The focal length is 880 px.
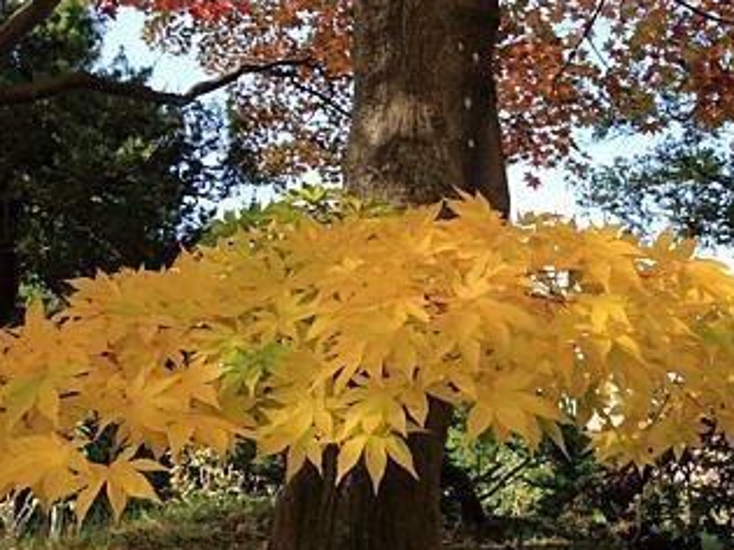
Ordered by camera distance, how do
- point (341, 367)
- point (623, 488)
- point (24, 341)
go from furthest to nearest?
point (623, 488) → point (24, 341) → point (341, 367)

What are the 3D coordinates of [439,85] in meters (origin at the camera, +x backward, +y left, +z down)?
(-2.89, -0.24, -0.63)

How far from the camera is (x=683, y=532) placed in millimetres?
5920

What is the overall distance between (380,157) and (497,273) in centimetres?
136

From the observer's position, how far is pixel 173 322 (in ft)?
5.65

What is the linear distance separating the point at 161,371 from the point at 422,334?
1.63 ft

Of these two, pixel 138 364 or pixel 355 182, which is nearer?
pixel 138 364

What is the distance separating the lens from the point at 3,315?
12.4 m

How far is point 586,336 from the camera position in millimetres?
1528

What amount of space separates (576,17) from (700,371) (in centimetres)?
718

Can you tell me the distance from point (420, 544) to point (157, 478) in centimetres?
1110

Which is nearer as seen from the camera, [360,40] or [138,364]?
[138,364]

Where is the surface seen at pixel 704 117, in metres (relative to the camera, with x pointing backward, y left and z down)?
(-7.11, -2.77, -1.29)

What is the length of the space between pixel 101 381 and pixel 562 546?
640 cm

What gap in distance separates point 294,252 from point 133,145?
10.8 metres

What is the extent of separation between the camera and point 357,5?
304 centimetres

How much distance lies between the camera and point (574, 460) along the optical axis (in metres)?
7.55

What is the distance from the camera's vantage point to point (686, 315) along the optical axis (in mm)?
1739

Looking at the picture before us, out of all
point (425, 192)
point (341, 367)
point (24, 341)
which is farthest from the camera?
point (425, 192)

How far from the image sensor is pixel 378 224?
6.48 ft

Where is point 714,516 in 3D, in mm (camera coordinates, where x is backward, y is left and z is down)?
(-5709, -2270, 1573)

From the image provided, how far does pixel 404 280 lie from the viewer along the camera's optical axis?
1.55 m
